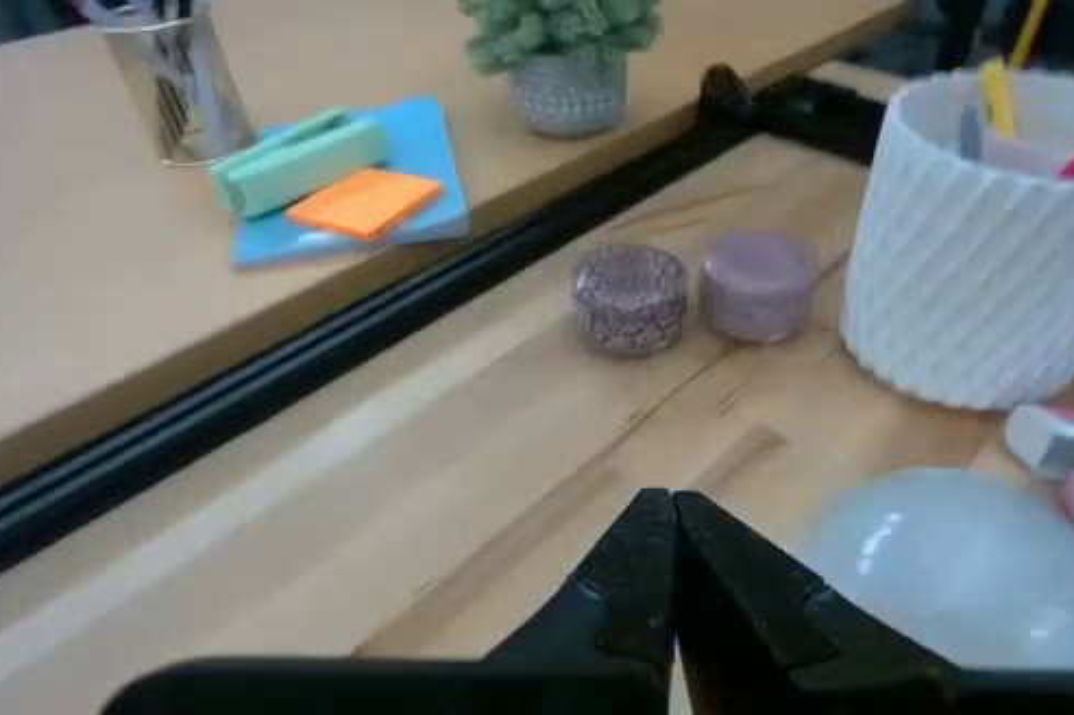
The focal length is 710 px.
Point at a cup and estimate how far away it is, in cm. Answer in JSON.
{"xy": [1001, 247], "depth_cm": 28.3}
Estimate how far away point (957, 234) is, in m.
0.290
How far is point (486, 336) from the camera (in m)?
0.399
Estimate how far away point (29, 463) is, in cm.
34.8
